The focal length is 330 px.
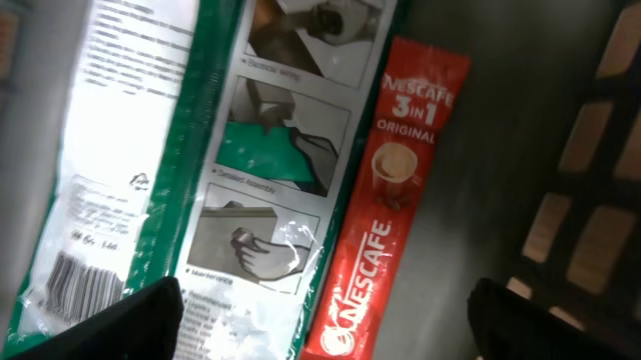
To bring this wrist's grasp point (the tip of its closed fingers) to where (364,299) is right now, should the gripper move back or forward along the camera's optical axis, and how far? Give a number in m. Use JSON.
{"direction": "forward", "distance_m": 0.054}

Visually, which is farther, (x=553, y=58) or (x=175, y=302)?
(x=553, y=58)

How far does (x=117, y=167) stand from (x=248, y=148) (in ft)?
0.199

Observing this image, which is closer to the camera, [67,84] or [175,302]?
[175,302]

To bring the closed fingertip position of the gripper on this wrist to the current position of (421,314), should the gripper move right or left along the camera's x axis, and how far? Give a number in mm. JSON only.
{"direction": "right", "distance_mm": 49}

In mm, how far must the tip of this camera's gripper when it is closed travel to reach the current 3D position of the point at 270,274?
66

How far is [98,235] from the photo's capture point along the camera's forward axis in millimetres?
150

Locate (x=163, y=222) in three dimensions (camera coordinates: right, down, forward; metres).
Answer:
(-0.074, 0.020, 0.151)

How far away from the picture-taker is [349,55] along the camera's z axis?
5.70 inches

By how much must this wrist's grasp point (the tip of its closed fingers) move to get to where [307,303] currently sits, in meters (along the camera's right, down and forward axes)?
(-0.006, 0.026, 0.061)

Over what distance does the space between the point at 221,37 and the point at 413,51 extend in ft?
0.275

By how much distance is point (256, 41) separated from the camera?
14.3 cm

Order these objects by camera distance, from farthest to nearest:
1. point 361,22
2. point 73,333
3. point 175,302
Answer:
point 361,22 → point 175,302 → point 73,333

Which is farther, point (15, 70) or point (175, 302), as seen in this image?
point (15, 70)

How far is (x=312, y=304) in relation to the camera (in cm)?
15.6

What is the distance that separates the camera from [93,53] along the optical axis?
14.3 centimetres

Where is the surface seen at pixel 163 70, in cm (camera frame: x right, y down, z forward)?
(-7.0, -4.9, 14.3)

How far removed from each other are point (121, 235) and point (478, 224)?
16.7 centimetres

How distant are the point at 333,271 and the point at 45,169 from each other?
14.2 centimetres

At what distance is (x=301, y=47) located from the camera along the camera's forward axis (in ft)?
0.474

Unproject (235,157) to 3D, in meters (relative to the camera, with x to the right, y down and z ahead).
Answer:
(-0.040, -0.011, 0.150)

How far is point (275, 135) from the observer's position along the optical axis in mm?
149

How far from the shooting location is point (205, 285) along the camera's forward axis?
0.505 ft

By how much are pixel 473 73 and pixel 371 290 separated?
0.108 m

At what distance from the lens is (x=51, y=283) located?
155 millimetres

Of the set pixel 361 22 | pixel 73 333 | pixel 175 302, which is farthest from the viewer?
pixel 361 22

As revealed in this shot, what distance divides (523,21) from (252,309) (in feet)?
0.596
